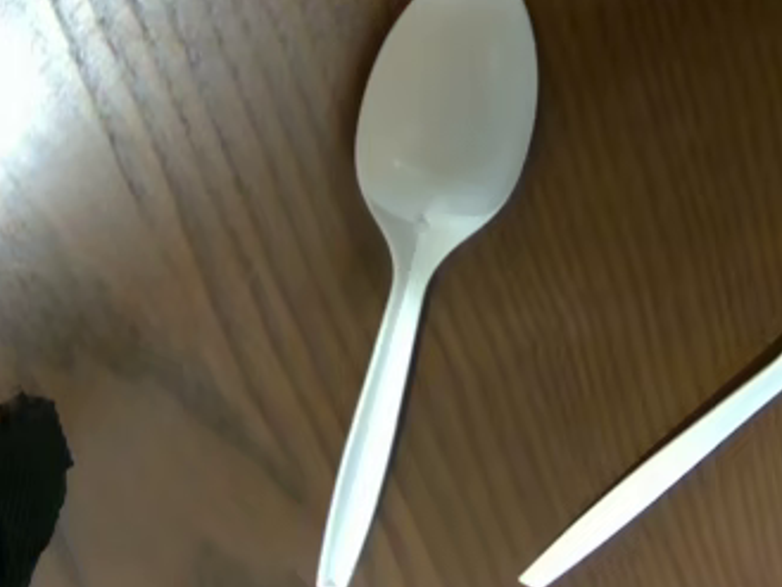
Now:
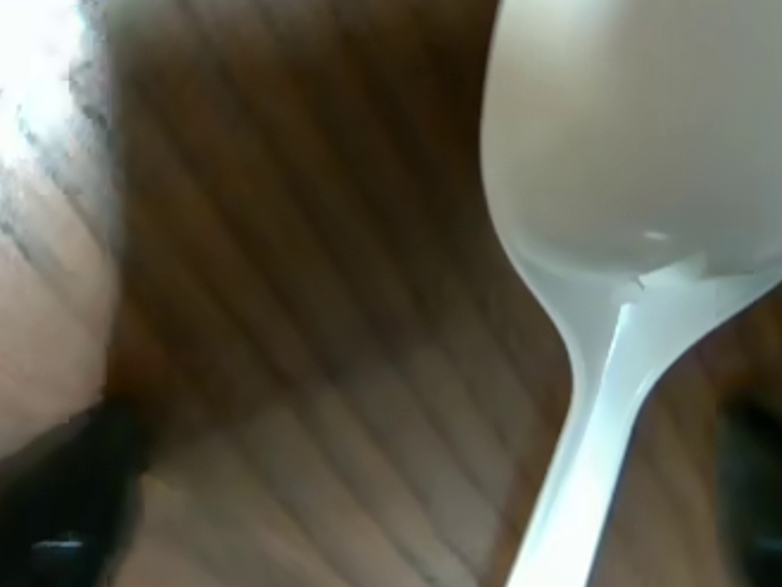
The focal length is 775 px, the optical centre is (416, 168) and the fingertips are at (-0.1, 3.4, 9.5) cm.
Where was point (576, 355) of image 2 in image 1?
[395, 258]
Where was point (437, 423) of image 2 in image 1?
[326, 308]
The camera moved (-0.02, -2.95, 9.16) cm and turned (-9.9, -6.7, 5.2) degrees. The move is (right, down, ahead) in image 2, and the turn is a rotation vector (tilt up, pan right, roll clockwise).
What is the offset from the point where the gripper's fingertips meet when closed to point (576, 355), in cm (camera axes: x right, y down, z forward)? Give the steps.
Match in image 1: (395, 258)
Lens distortion: small
Without the rotation = (395, 258) rotated by (9.9, 6.7, -5.2) degrees = (488, 121)
Parallax in y = 121 - 355 = -234 px
Pixels from centre = 121 - 168 = -47 px
Depth = (focal length * move down - pixels from centre * move ahead) / parallax = (775 * (-2.95) - (-47) * 9.16) / (-234) = (-2286.25 - (-430.52)) / (-234) = -1855.73 / (-234) = 7.9 cm
Right of the camera = (x - centre x) * depth / focal length = (576 - 416) * 7.9 / 775 = 1.6 cm
Down from the camera = (y - centre y) * depth / focal length = (355 - 168) * 7.9 / 775 = 1.9 cm
Offset = (right, down, depth) - fingertips = (1.6, 1.9, 7.9) - (-0.1, 3.4, 9.5) = (1.7, -1.5, -1.6) cm
If I closed now, would that point be between the fingertips? no
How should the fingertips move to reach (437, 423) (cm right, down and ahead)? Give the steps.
Match in image 1: (326, 308)
Lens distortion: small
Without the rotation = (326, 308) rotated by (9.9, 6.7, -5.2) degrees = (425, 176)
Parallax in y = 176 - 423 = -247 px
Pixels from centre = 176 - 168 = 8 px
Depth = (focal length * move down - pixels from centre * move ahead) / parallax = (775 * (-2.95) - 8 * 9.16) / (-247) = (-2286.25 - 73.28) / (-247) = -2359.53 / (-247) = 9.6 cm
Right of the camera = (x - centre x) * depth / focal length = (437 - 416) * 9.6 / 775 = 0.3 cm
Down from the camera = (y - centre y) * depth / focal length = (423 - 168) * 9.6 / 775 = 3.2 cm
Offset = (right, down, depth) - fingertips = (0.3, 3.2, 9.6) - (-0.1, 3.4, 9.5) = (0.4, -0.2, 0.1) cm
If I closed now, would that point be between the fingertips? yes
